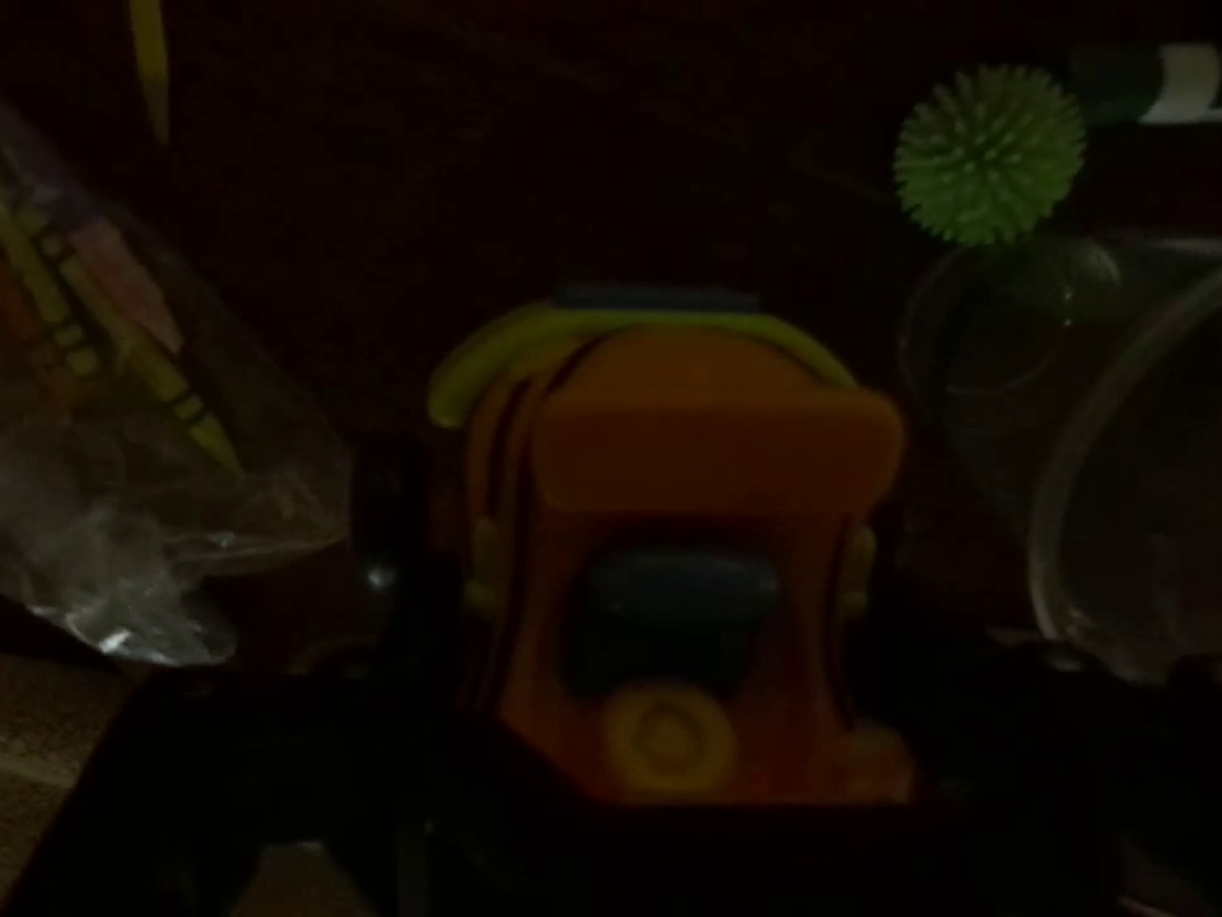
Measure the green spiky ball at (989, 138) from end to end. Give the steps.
True span ≈ 4.0 cm
Endpoints: (989, 68), (989, 243)
Span in the image = 243 - 68 = 175 px
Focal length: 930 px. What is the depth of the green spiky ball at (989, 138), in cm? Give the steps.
Distance = focal length · true span / span in the image = 930 · 4.0 / 175 = 21.3 cm
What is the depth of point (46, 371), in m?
0.242
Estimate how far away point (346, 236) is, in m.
0.243
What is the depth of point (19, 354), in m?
0.240
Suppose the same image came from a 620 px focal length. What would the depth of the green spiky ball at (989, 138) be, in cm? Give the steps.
Distance = focal length · true span / span in the image = 620 · 4.0 / 175 = 14.2 cm
